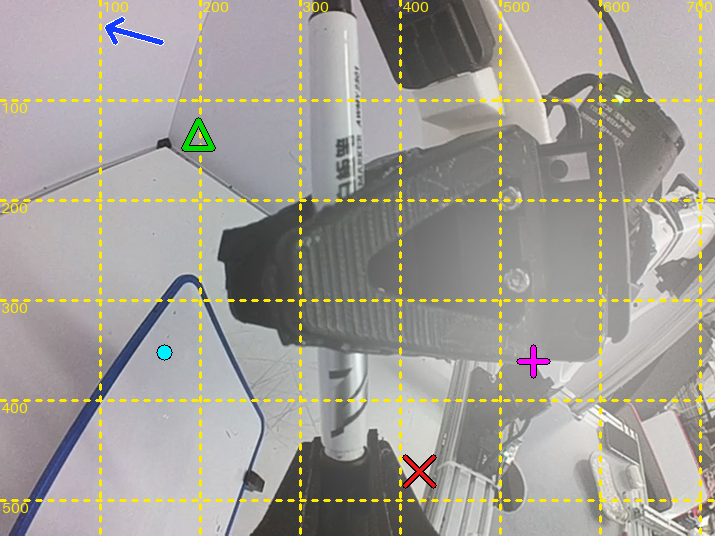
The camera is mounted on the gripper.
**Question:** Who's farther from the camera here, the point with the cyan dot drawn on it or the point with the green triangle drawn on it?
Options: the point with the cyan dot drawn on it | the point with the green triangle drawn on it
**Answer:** the point with the green triangle drawn on it

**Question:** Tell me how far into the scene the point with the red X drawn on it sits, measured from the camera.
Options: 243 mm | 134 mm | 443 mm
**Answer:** 443 mm

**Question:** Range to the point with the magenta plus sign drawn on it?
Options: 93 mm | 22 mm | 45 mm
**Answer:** 93 mm

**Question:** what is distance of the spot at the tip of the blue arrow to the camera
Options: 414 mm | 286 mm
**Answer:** 414 mm

